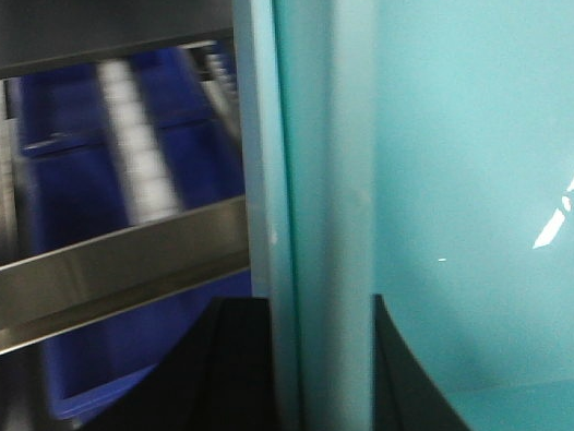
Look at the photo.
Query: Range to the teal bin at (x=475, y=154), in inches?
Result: About 7.3 inches from the camera.
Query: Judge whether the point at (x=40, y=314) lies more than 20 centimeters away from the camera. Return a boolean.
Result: true
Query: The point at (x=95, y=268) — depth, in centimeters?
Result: Around 38.5 centimeters.
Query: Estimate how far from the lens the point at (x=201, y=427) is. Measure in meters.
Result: That's 0.072 meters.
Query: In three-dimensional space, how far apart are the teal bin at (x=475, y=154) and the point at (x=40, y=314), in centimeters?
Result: 32.1 centimeters
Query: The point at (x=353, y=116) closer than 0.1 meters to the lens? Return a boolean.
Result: true
